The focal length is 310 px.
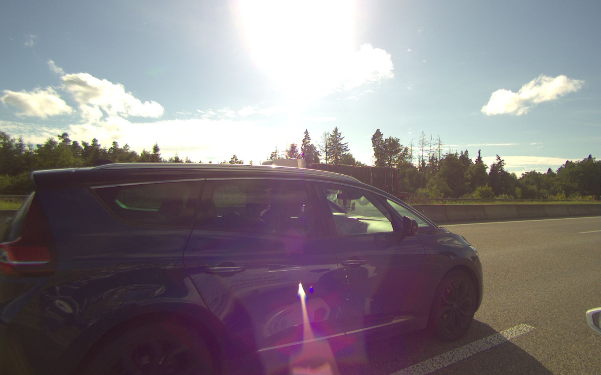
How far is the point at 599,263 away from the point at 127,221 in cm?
868

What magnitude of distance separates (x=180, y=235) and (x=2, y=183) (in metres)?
63.5

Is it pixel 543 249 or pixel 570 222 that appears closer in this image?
pixel 543 249

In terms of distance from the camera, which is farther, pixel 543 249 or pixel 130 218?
pixel 543 249

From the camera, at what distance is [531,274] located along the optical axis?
5.57 metres

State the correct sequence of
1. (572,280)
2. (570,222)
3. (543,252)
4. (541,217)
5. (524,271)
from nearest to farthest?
(572,280), (524,271), (543,252), (570,222), (541,217)

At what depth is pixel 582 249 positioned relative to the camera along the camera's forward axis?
26.6 ft

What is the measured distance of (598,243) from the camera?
9.17m

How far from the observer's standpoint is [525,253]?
751cm

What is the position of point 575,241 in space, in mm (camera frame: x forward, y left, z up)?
(9452, -8356, -1526)

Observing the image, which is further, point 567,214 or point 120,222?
point 567,214

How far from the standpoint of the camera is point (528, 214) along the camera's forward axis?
1998 centimetres

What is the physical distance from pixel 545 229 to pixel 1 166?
72676mm

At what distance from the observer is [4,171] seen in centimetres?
5017

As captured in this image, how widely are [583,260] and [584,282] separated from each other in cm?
233

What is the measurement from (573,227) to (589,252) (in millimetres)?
6993

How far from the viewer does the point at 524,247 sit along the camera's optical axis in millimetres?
8277

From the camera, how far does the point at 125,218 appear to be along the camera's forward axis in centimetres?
262

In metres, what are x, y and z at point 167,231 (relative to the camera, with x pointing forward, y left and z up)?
(1.81, 0.80, -0.24)

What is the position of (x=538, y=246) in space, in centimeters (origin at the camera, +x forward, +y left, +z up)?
(841, -642, -150)

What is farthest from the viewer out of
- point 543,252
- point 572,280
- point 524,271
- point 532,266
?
point 543,252

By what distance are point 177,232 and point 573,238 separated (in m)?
12.7

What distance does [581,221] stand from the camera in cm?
1568
